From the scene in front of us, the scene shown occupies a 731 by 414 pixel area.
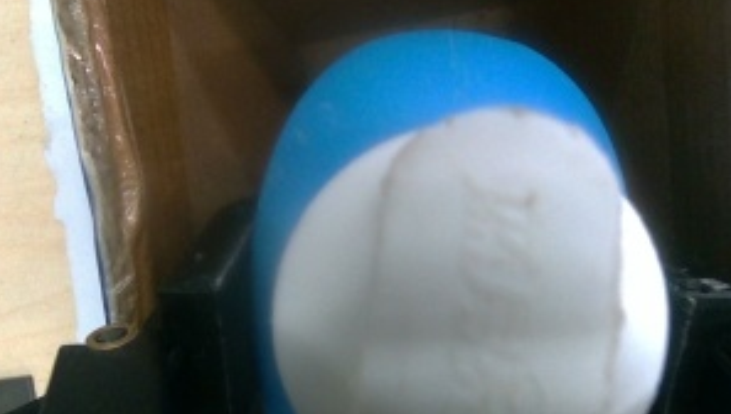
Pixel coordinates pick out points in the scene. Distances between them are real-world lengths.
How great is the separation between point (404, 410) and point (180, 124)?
7.0cm

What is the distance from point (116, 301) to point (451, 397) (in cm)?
4.4

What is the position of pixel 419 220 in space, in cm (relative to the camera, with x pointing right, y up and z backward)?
(0.6, -0.2, -6.2)

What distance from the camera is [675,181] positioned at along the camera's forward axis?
98 mm

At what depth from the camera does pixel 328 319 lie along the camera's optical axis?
6.4 centimetres

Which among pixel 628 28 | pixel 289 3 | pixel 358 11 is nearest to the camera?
pixel 628 28

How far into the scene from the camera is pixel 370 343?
0.063 m

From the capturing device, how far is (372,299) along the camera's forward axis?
0.206ft

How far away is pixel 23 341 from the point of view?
279 mm

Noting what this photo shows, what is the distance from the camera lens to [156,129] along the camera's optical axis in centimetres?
9.3

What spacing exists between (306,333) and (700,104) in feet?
0.241

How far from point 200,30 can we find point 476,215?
0.278ft

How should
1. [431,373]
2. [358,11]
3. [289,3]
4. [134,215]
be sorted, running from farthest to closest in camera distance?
1. [358,11]
2. [289,3]
3. [134,215]
4. [431,373]

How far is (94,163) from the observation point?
8.0 cm

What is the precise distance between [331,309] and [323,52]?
17.8cm

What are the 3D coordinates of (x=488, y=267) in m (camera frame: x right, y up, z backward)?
(0.014, -0.007, -0.061)

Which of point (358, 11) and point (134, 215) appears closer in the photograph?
point (134, 215)

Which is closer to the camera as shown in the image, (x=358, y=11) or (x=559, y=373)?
(x=559, y=373)

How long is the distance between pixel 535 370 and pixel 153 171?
0.067 m

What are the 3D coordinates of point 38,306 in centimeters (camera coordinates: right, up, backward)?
(-17.0, -5.2, -27.6)

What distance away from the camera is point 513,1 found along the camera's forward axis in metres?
0.211

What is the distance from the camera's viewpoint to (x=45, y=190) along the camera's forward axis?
10.72 inches

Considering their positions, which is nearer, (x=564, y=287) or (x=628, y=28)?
(x=564, y=287)
